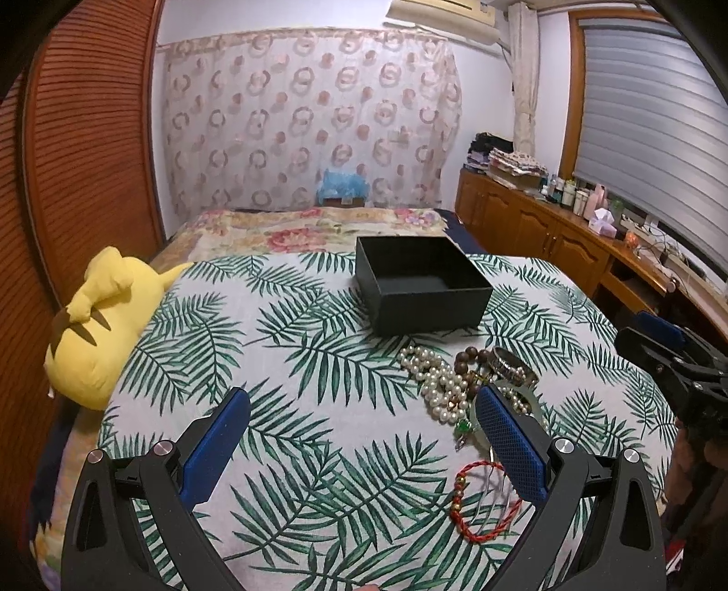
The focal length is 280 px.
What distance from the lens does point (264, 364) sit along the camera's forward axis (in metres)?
0.250

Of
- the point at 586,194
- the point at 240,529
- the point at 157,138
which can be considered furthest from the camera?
the point at 157,138

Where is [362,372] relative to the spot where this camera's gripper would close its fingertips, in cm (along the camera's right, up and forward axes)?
(-0.1, -2.3, 12.4)

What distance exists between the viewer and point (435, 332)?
11.91 inches

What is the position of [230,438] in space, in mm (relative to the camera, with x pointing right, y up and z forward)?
(-48, -47, 85)

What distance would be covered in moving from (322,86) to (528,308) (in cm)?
205.5

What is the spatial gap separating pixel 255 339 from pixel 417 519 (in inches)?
8.87

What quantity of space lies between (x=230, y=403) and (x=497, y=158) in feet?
6.735

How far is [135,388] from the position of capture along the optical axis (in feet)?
0.665

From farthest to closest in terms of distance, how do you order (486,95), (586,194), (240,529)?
(486,95), (586,194), (240,529)

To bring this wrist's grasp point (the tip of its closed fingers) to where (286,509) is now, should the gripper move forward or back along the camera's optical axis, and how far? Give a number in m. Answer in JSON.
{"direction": "forward", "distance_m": 0.020}

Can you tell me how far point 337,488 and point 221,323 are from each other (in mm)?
218

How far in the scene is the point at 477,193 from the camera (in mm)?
1903

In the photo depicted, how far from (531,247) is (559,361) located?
1.448m

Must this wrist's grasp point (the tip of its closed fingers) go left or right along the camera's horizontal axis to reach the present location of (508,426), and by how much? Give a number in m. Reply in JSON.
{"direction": "right", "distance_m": 0.050}

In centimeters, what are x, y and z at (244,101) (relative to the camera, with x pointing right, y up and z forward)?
(-85.4, 149.0, 146.1)

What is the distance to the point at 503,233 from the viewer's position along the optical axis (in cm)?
167.1

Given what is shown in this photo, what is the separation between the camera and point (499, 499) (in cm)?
15.8

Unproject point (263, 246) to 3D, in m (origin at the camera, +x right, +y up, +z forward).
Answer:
(-0.420, 0.262, 1.098)

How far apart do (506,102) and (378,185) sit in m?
1.419

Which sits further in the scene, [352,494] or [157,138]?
[157,138]

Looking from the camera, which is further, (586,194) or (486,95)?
(486,95)

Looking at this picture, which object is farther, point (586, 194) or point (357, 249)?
point (586, 194)

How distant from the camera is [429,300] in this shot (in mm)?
266

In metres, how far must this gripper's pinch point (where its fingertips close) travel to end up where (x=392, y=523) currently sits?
0.113

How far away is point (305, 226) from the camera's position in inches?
50.18

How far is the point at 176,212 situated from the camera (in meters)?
1.830
